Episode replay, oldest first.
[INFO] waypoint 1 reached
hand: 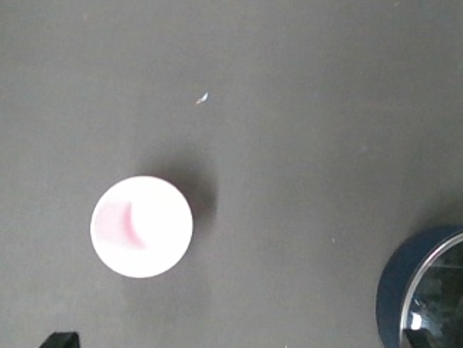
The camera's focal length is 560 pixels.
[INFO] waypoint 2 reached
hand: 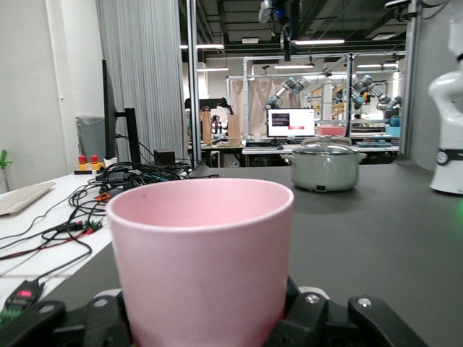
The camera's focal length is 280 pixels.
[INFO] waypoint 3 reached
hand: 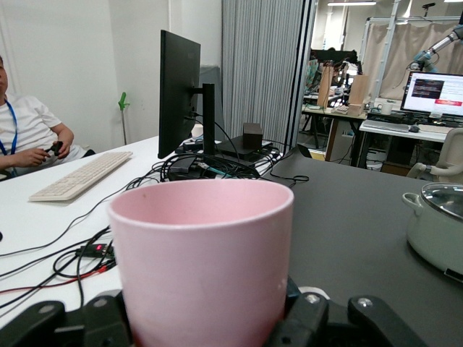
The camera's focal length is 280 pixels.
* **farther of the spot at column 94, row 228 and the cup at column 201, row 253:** The spot at column 94, row 228
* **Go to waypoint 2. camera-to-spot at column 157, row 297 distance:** 9 centimetres
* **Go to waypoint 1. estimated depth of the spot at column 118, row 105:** 52 centimetres
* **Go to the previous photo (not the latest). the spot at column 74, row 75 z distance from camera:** 221 centimetres
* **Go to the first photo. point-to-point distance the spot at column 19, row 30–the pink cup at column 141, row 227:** 21 centimetres
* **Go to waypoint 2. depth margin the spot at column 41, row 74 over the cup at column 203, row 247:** 209 centimetres
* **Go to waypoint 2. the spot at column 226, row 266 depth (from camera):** 8 centimetres
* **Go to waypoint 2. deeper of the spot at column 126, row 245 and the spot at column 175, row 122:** The spot at column 175, row 122
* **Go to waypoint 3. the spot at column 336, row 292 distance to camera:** 54 centimetres
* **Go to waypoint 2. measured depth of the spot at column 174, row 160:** 147 centimetres
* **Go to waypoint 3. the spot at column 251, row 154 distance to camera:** 117 centimetres
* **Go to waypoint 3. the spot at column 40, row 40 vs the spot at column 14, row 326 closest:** The spot at column 14, row 326
